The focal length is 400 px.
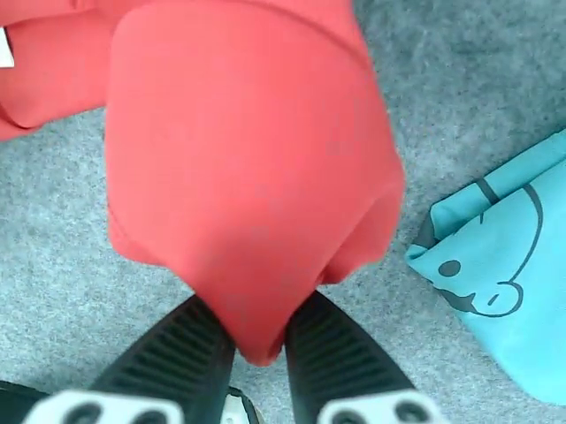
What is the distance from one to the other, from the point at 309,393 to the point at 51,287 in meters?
0.217

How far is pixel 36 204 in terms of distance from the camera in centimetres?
22.3

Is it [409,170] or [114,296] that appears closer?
[409,170]

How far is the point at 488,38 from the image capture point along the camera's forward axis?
18.2cm

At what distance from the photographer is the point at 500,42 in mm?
182

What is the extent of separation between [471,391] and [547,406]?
59 millimetres

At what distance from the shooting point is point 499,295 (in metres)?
0.209

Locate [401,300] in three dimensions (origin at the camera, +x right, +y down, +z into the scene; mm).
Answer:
(74, 56, 244)

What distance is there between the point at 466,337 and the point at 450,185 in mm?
107

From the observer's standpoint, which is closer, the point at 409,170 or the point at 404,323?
the point at 409,170

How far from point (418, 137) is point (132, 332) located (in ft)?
0.687

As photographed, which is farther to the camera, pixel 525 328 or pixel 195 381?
pixel 525 328

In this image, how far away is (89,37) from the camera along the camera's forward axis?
0.612 feet

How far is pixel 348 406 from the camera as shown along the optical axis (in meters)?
0.075

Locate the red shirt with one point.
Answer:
[248,159]

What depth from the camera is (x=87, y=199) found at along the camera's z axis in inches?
8.70

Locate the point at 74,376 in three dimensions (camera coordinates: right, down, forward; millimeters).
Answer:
(-141, 115, 276)

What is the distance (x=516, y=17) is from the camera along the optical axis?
0.178 meters
